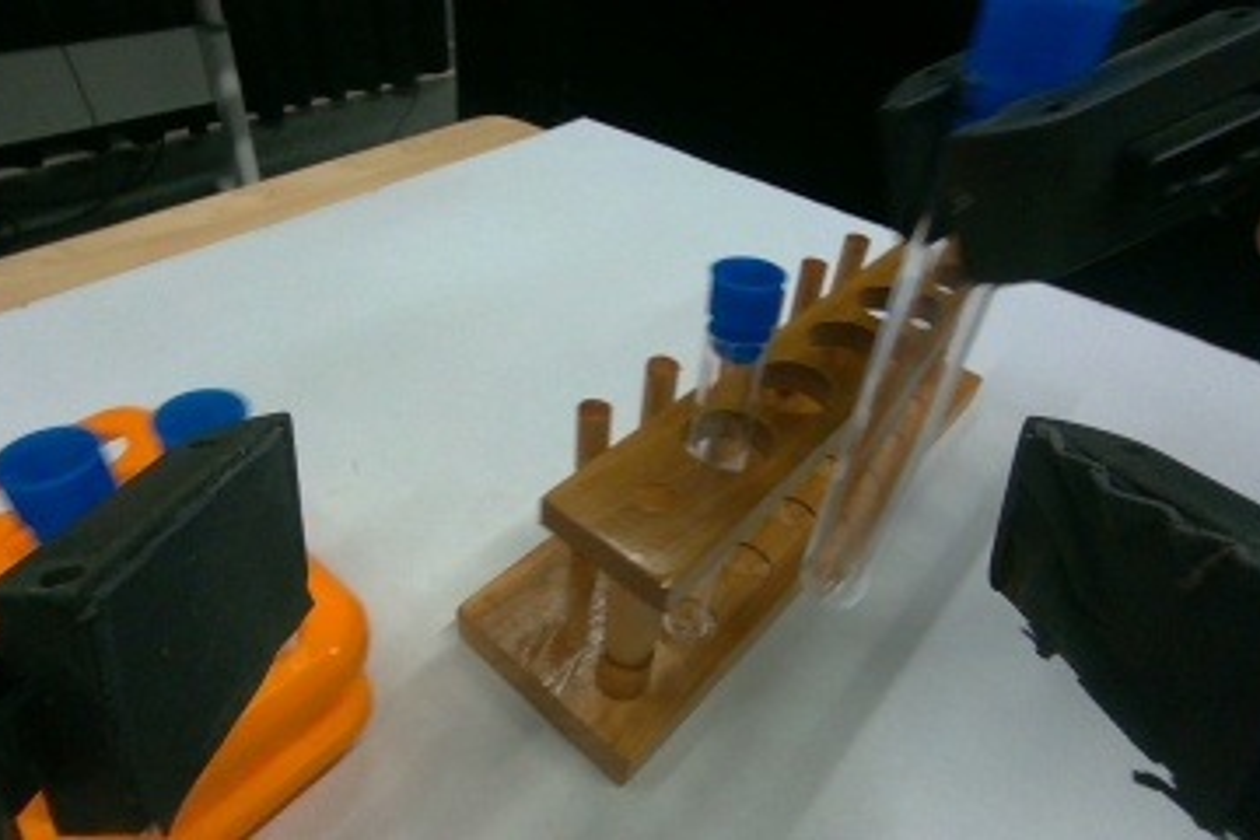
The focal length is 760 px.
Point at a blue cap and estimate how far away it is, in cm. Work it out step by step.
Position in the image: (743, 306)
Edge pixels: (740, 362), (750, 258)
Size in the image = √((750 - 740)² + (362 - 258)²) = 104 px
Actual size ≈ 2.3 cm
Depth = focal length × actual size / size in the image = 760 × 2.3 / 104 = 16.8 cm
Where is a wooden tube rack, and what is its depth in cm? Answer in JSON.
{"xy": [621, 617], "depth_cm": 18.5}
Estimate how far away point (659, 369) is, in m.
0.225
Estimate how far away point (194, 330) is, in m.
0.350
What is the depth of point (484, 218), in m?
0.454
